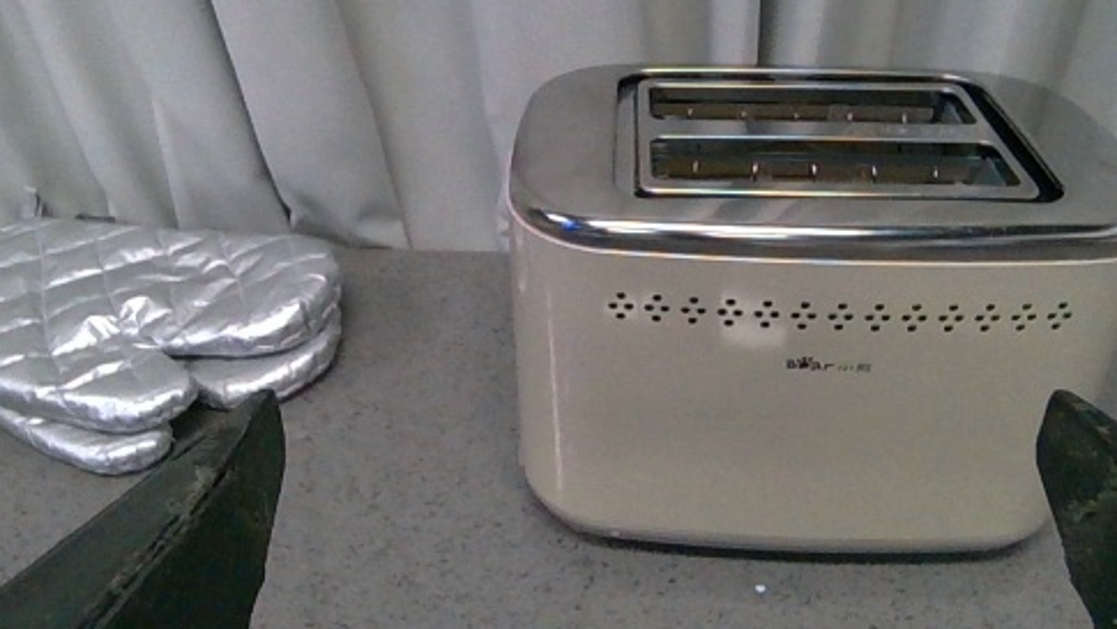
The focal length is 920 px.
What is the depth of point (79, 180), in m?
0.65
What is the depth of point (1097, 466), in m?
0.09
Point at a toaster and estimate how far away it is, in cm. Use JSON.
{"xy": [809, 296], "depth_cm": 33.0}
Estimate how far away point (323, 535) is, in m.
0.43
